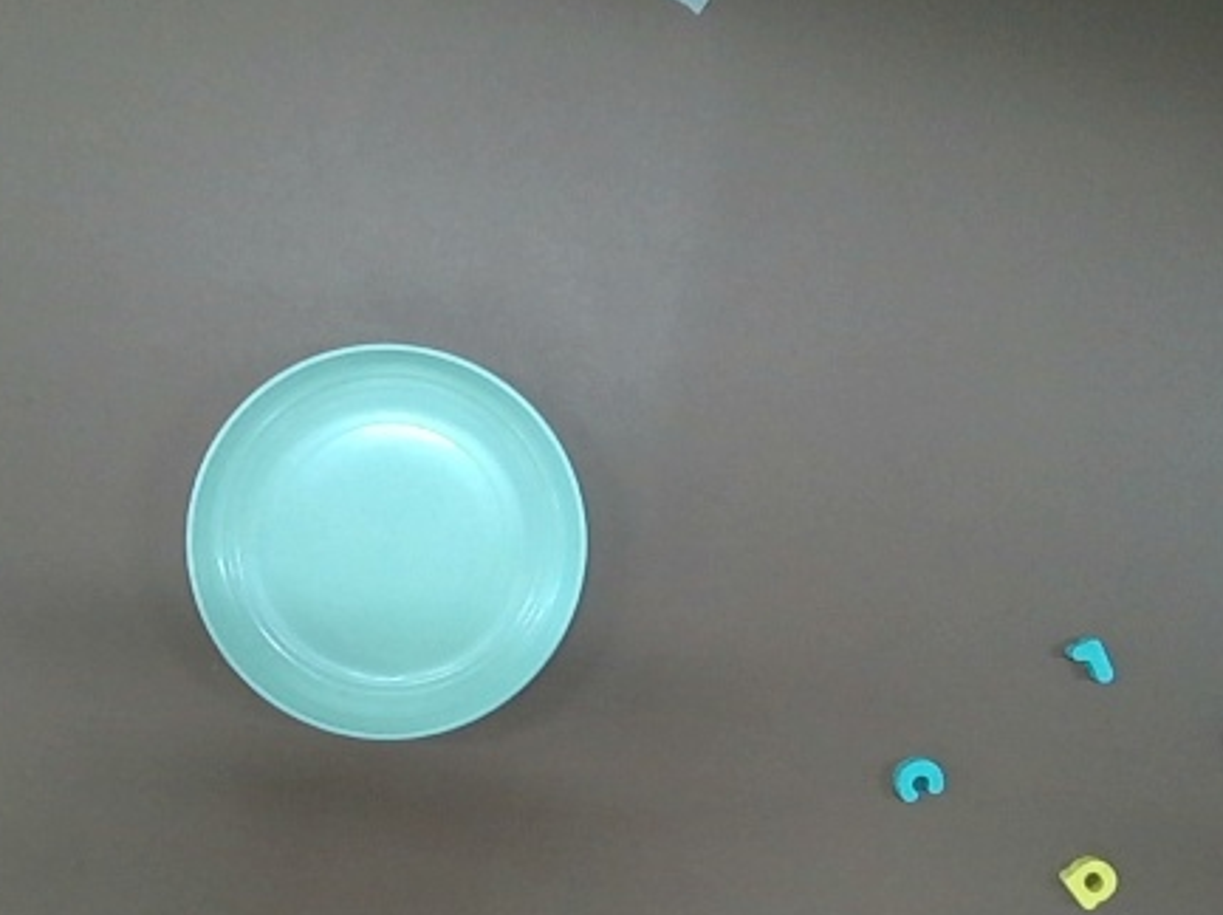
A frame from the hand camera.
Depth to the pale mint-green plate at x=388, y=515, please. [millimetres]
I'd estimate 561 mm.
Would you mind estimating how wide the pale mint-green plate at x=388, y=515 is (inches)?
roughly 7.8 in
